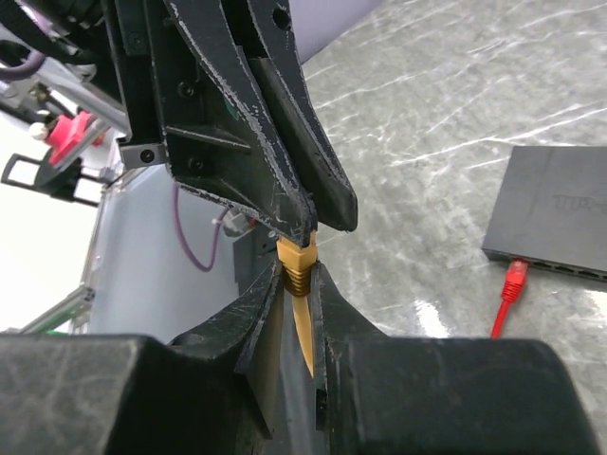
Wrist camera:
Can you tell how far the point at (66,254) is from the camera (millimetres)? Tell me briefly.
Somewhere near 1886 millimetres.
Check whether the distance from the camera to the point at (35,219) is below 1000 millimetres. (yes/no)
no
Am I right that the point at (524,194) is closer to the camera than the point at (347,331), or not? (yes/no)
no
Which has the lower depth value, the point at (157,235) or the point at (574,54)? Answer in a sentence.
That's the point at (574,54).
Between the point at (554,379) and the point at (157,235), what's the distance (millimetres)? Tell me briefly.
Close to 725 millimetres.
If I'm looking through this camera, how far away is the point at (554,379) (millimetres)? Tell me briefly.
32 millimetres.
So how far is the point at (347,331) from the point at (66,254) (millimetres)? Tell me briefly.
About 2200 millimetres, straight-line.
